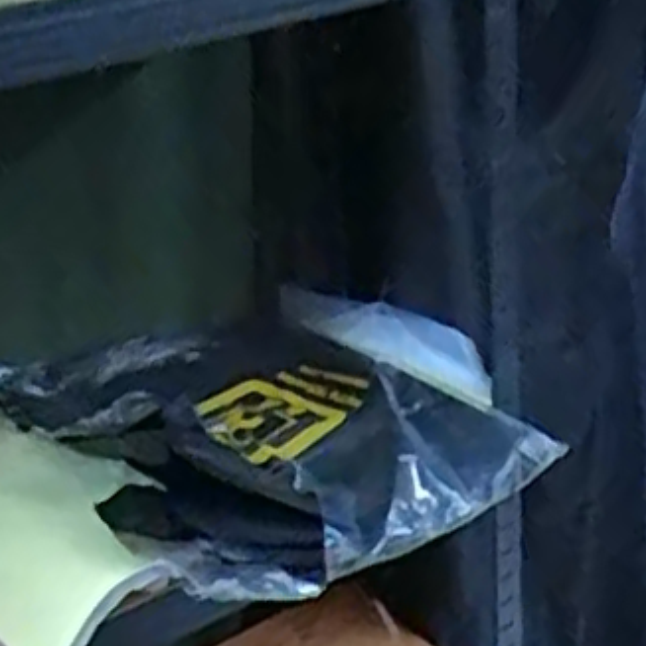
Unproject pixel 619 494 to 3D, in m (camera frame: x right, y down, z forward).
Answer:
(0.296, 0.172, 1.170)

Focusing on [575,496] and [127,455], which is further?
[575,496]

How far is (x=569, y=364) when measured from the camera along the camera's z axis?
1.103m

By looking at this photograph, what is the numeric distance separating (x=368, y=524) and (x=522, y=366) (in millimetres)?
245

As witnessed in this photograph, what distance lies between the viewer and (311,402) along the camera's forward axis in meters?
1.039

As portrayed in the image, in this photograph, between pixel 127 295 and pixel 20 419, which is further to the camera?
pixel 127 295

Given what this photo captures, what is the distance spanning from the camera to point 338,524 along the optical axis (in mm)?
892

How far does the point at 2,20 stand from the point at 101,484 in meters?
0.379

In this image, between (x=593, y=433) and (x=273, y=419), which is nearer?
(x=273, y=419)

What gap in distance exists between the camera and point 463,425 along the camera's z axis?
3.275 feet

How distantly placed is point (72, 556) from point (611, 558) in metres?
0.591

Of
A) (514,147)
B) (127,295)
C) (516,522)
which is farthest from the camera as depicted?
(127,295)

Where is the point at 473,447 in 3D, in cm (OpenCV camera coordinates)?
(12.5, 10.4, 97.0)

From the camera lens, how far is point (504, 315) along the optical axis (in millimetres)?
1018

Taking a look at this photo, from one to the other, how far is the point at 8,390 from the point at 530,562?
52.6 cm

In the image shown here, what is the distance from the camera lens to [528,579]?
113.8 cm

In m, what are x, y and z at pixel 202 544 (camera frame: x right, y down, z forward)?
(-0.085, 0.155, 0.805)

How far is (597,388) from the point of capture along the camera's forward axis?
1.128 m

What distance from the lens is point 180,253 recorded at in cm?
123.5

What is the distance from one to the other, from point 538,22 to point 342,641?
750 mm

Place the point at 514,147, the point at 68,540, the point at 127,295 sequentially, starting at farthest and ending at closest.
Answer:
the point at 127,295, the point at 514,147, the point at 68,540

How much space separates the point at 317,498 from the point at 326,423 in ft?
0.354

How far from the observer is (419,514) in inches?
35.15
